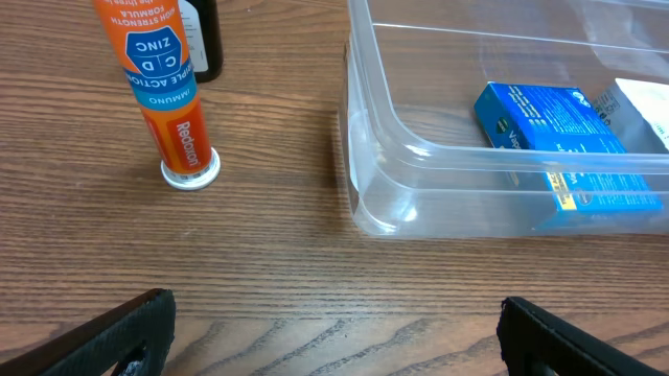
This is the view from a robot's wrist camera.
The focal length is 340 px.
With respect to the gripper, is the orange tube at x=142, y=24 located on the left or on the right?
The answer is left.
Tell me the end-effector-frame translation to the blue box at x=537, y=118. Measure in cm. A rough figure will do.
14 cm right, 1 cm up and 16 cm forward, relative to the hand.
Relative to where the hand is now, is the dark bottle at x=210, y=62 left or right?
Should be left.
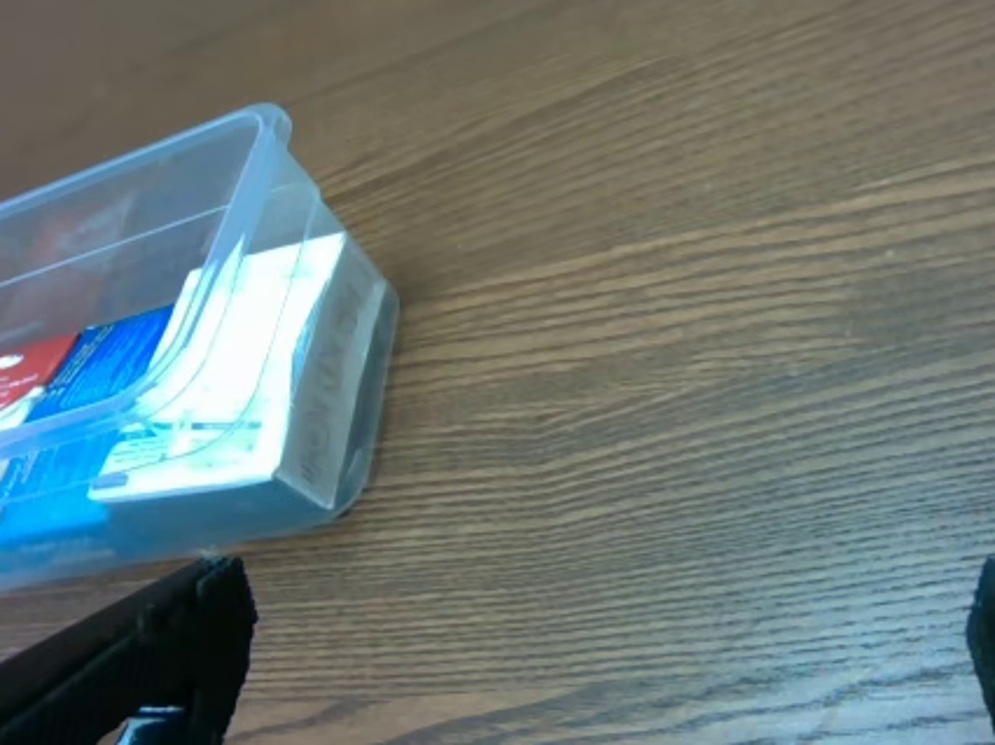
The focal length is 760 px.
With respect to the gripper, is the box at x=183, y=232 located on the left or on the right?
The answer is left.
